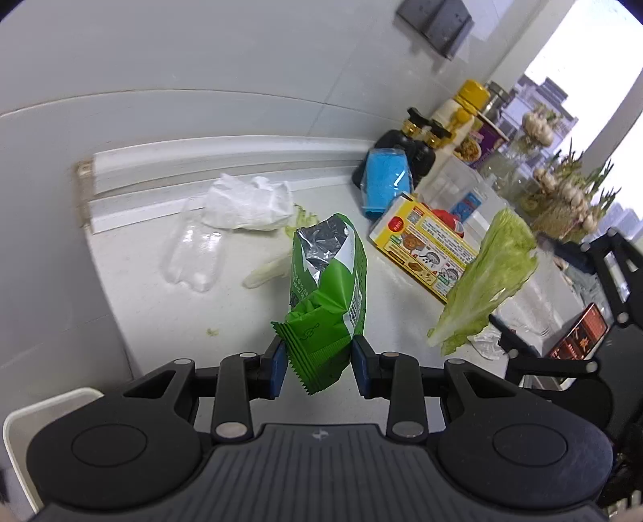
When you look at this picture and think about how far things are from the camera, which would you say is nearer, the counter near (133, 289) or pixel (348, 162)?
The counter near (133, 289).
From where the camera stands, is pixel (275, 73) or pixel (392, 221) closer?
Pixel (275, 73).
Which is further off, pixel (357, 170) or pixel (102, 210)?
Pixel (357, 170).
